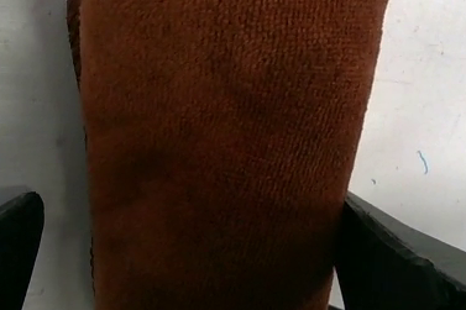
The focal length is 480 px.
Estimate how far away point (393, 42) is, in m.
0.23
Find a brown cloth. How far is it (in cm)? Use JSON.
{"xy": [226, 57], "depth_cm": 10.2}
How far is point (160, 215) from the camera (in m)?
0.12
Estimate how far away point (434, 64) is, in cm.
25.3
